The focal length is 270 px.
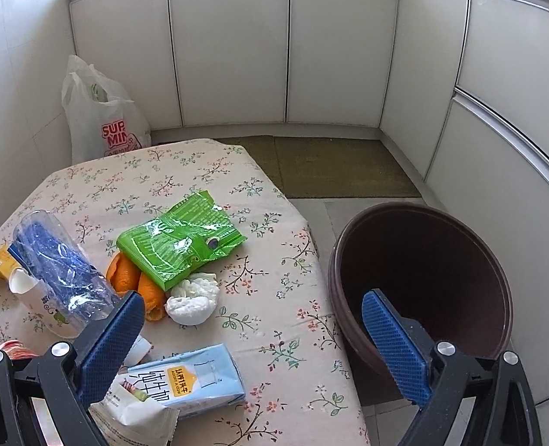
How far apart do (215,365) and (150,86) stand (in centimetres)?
97.3

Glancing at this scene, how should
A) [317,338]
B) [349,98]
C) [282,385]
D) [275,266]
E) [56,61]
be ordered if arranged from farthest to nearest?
[349,98] > [56,61] > [275,266] > [317,338] > [282,385]

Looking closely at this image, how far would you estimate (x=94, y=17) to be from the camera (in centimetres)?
57.1

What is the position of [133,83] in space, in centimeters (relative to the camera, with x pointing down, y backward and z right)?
(-52.2, -79.4, -51.5)

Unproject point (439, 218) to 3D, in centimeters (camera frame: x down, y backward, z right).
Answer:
(-0.6, -34.3, 24.6)

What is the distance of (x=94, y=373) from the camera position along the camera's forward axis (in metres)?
0.06

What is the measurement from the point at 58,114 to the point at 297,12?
0.89m

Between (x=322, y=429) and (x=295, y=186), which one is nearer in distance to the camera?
(x=322, y=429)

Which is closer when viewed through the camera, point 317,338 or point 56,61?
point 317,338

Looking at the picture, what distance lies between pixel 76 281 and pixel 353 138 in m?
1.13

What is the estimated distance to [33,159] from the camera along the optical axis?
1.794 feet

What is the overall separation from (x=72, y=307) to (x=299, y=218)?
30.6 cm

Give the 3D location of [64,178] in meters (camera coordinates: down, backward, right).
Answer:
(-0.095, -0.434, -0.445)

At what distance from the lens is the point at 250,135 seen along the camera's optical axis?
3.433ft

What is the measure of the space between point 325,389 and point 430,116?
798mm

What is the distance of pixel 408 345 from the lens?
0.07 metres

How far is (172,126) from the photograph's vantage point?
3.144 feet

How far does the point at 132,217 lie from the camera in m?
0.36

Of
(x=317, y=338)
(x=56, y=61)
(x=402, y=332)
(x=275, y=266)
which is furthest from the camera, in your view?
(x=56, y=61)

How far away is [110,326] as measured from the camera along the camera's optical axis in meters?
0.08

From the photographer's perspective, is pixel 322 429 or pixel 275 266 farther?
pixel 275 266

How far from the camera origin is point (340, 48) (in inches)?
31.33

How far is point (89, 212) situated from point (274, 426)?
39.8 centimetres
